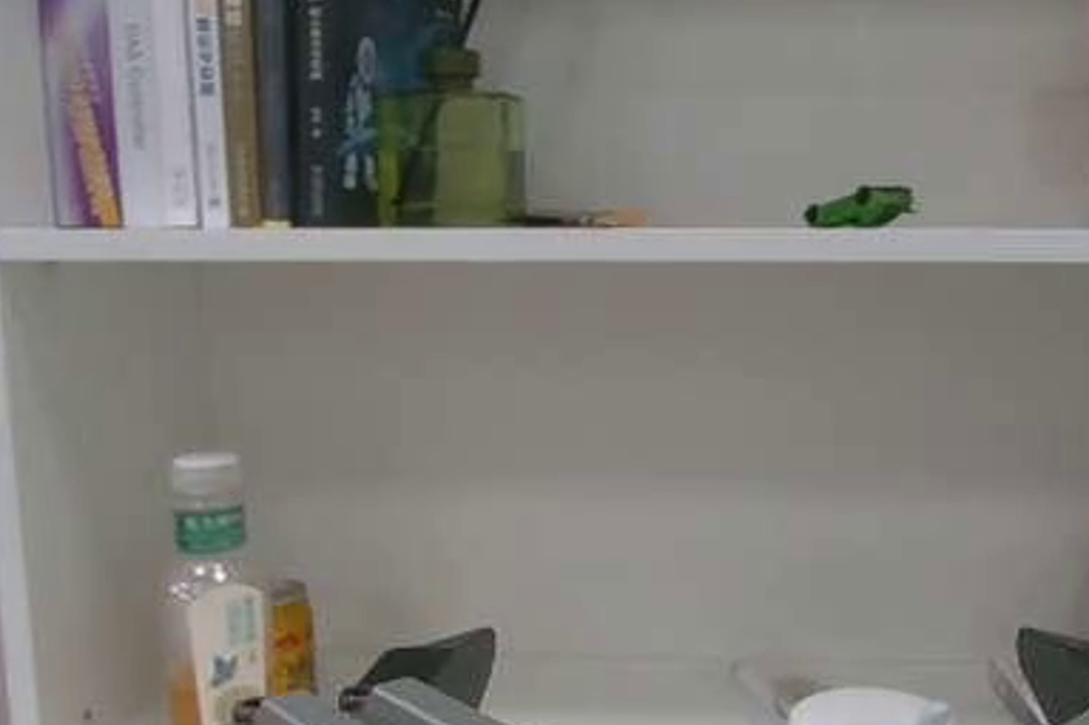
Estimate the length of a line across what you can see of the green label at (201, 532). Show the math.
Real size ≈ 4.0 cm
Edge pixels: (174, 536), (242, 528)
Size in the image = sqrt((242 - 174)^2 + (536 - 528)^2) = 68 px
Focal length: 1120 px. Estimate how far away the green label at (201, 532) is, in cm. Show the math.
Depth = focal length * real size / size in the image = 1120 * 4.0 / 68 = 65.9 cm
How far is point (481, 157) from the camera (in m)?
0.741
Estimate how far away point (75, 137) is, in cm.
69.7
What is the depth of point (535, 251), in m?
0.630
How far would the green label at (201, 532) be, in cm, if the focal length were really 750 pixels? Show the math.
Depth = focal length * real size / size in the image = 750 * 4.0 / 68 = 44.1 cm
